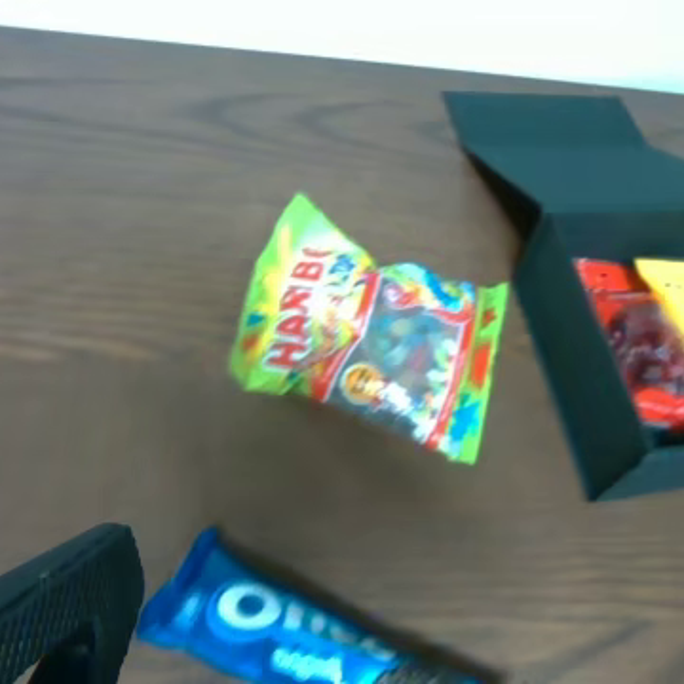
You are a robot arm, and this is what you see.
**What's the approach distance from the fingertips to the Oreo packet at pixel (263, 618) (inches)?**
approximately 5.0 inches

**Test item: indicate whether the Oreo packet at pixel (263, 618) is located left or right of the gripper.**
left

